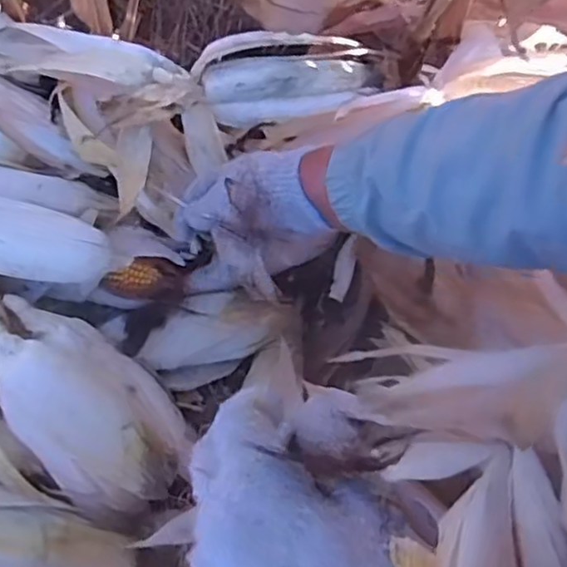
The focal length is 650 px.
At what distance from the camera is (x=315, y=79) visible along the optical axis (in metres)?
0.640

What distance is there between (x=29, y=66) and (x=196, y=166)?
17.7 cm

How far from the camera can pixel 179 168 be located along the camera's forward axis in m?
0.646

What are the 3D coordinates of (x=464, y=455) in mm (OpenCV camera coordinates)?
(153, 147, 558)

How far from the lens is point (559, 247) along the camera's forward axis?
352 millimetres

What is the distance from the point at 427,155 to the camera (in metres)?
0.405

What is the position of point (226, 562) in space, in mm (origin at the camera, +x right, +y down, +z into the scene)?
(-24, 115, 261)

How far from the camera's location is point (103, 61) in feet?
1.930

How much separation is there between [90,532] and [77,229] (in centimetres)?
28.3

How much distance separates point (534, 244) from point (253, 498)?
0.683 ft

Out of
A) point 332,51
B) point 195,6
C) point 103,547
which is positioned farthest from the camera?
point 195,6

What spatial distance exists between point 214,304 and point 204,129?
0.181 meters

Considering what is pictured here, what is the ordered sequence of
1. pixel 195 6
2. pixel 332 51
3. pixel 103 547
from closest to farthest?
1. pixel 103 547
2. pixel 332 51
3. pixel 195 6

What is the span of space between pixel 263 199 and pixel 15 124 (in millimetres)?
312

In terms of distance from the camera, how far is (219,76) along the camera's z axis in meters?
0.609

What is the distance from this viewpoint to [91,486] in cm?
59.3

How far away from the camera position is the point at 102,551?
1.881 feet

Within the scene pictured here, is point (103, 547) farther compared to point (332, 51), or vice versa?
point (332, 51)

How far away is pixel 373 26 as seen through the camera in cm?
71.4

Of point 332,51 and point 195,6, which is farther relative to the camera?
point 195,6

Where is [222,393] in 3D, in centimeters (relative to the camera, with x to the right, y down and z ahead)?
(-6.8, 12.1, 69.9)

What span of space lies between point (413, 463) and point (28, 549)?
1.153 feet

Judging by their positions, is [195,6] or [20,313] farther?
[195,6]
